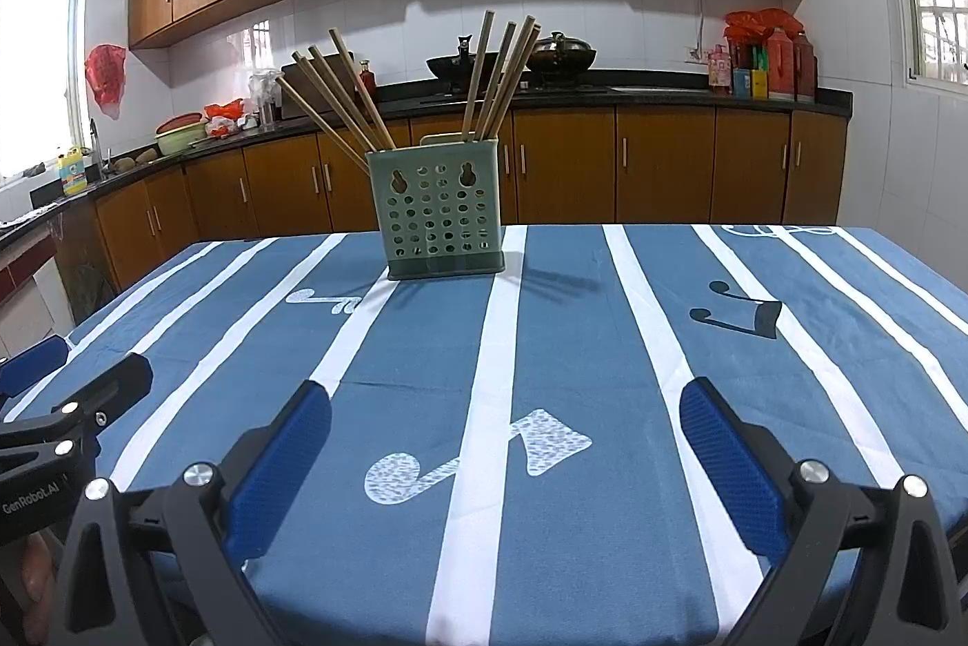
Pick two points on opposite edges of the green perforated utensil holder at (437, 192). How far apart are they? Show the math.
Actual size ≈ 12.7 cm
Opposite edges: (375, 210), (498, 201)
Size in the image = sqrt((498 - 375)^2 + (210 - 201)^2) = 123 px
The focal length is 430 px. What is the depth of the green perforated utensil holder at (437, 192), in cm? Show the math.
Depth = focal length * actual size / size in the image = 430 * 12.7 / 123 = 44.4 cm
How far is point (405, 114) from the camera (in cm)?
144.7
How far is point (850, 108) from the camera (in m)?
1.35
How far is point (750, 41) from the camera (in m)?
1.62
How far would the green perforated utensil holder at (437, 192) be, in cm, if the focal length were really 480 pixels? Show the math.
Depth = focal length * actual size / size in the image = 480 * 12.7 / 123 = 49.6 cm
